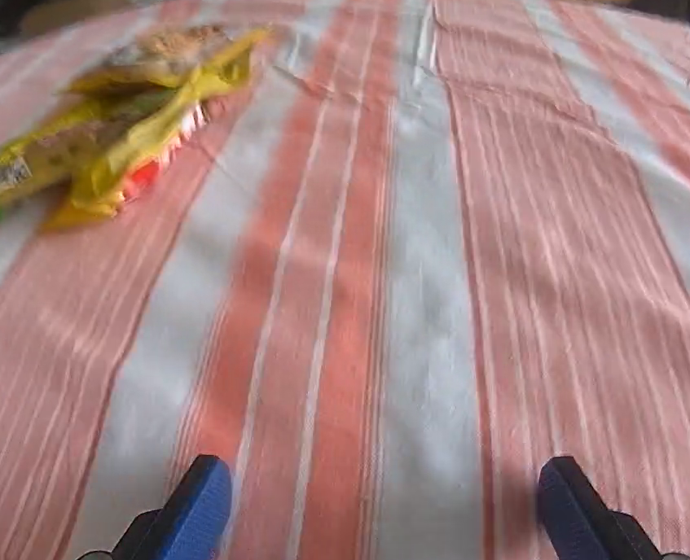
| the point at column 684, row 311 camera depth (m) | 0.151 |
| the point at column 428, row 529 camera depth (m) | 0.111 |
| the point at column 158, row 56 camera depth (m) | 0.259 |
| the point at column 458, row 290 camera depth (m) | 0.164 |
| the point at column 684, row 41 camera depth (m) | 0.375 |
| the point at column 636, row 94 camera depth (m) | 0.272 |
